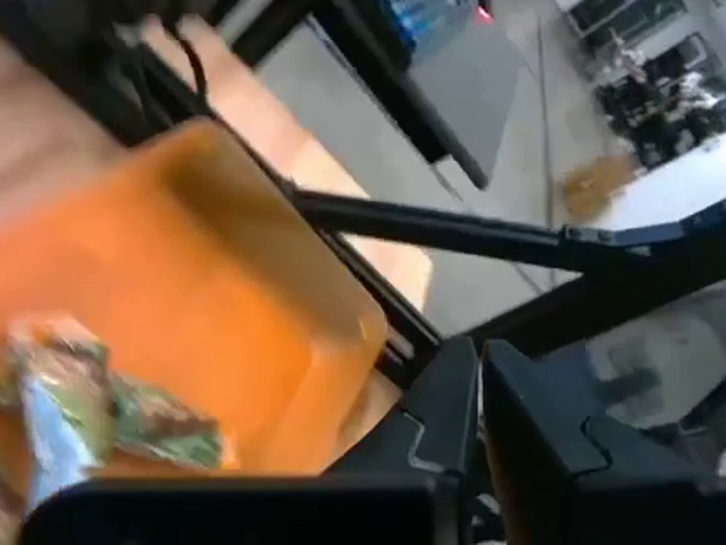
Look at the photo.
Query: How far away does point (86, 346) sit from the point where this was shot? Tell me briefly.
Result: The depth is 25.5 cm.
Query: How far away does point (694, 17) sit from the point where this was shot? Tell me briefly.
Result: The depth is 323.3 cm.
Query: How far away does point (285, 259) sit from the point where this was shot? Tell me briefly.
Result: The depth is 38.5 cm.
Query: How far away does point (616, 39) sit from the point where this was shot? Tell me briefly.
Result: The depth is 354.7 cm.
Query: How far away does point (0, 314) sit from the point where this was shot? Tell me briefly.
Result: The depth is 26.9 cm.
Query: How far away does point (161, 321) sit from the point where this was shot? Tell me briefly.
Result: The depth is 32.3 cm.
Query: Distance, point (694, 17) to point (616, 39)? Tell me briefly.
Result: Approximately 50.0 cm.
